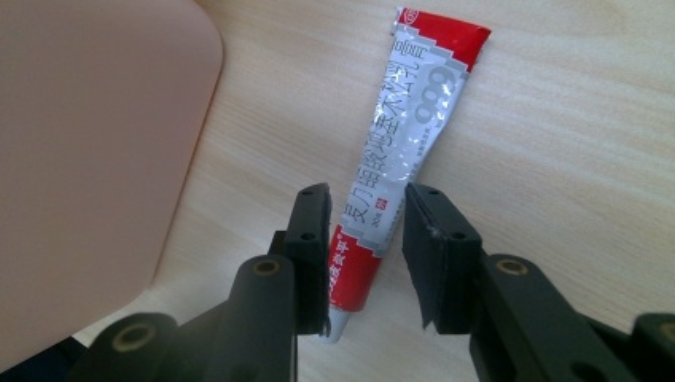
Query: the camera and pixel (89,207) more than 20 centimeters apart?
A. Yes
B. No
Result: B
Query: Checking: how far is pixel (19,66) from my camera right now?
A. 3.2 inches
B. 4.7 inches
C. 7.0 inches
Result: A
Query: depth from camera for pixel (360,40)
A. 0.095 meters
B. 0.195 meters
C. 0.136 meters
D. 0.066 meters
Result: C
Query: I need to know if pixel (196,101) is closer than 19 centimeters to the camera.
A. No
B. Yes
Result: B
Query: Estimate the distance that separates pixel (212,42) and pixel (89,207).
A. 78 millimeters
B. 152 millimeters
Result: A
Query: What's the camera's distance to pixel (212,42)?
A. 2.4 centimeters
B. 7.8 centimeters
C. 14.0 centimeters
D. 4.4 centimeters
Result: C
